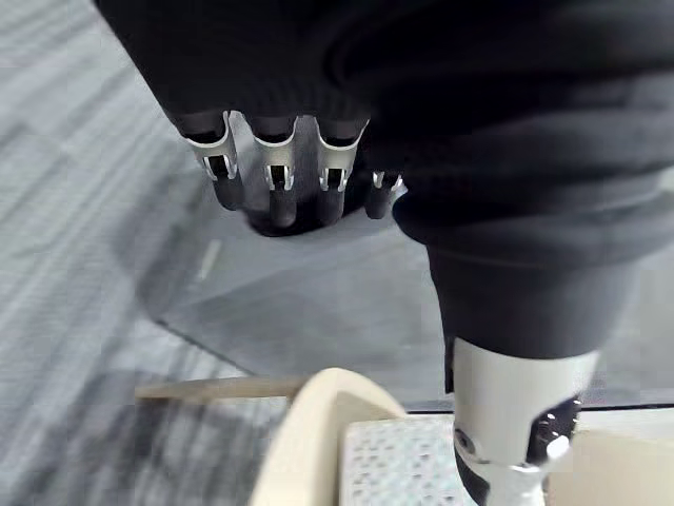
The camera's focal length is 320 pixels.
As far as I can tell, pixel [135, 264] is 62 cm from the camera.
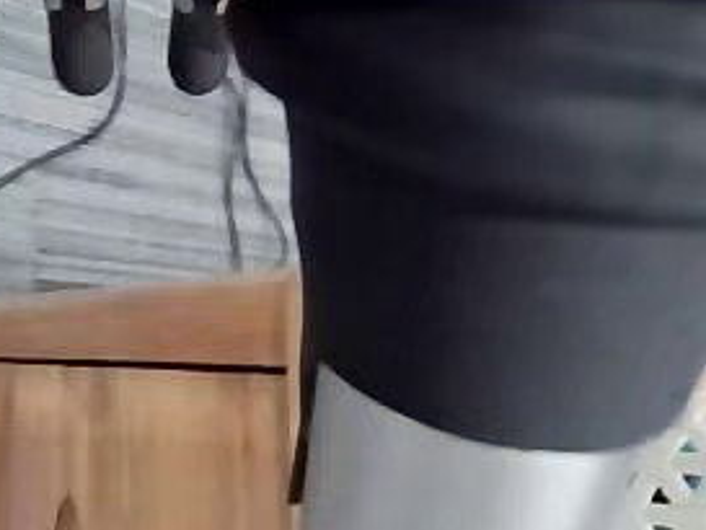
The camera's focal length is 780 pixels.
As far as I can tell, pixel [324, 265] is 8 cm from the camera.
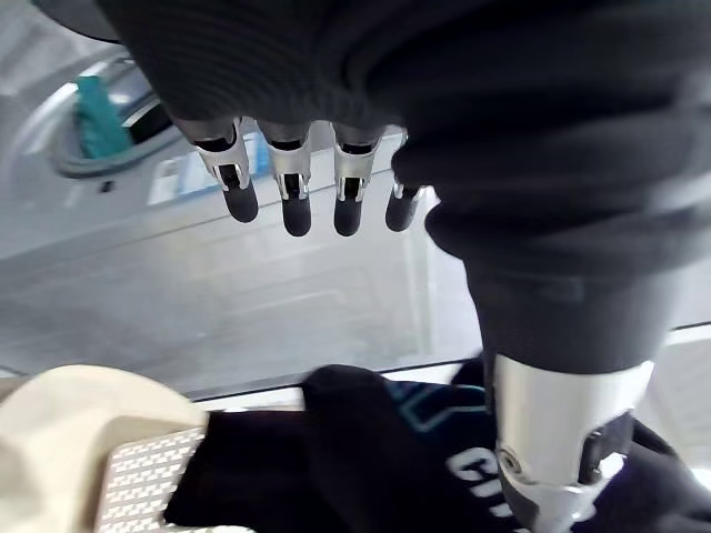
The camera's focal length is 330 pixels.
As far as I can tell, pixel [643, 258] is 6 cm from the camera.
